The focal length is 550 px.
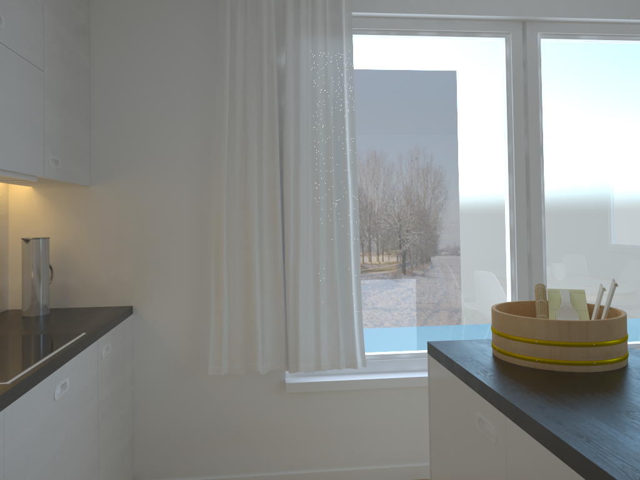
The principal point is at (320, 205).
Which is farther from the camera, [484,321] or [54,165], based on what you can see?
[484,321]

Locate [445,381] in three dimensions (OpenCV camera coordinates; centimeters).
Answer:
(39, 54, 169)

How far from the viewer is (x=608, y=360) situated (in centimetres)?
149

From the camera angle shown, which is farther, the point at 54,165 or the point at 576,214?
the point at 576,214

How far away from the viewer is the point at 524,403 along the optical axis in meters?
1.24

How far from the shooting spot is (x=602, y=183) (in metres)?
3.16

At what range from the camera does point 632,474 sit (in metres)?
0.90

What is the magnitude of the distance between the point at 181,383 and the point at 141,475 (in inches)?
19.3

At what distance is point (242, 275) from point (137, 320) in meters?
0.58

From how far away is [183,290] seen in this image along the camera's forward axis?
9.18ft

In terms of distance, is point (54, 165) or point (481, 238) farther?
point (481, 238)

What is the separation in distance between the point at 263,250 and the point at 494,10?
1805mm

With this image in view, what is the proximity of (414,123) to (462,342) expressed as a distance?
150 centimetres

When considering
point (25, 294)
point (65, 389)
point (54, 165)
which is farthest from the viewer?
point (25, 294)

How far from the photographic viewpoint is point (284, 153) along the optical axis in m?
2.79

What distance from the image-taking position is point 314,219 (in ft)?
9.15

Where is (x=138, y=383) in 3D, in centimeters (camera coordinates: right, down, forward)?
(-91, 89, 276)

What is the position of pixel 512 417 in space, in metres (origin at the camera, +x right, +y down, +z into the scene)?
(0.43, 0.48, 1.24)

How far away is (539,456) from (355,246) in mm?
1794

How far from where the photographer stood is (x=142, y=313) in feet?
9.11

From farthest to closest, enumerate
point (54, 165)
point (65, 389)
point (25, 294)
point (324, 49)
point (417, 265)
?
point (417, 265), point (324, 49), point (25, 294), point (54, 165), point (65, 389)

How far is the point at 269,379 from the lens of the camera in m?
2.83

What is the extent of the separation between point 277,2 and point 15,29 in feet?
4.36
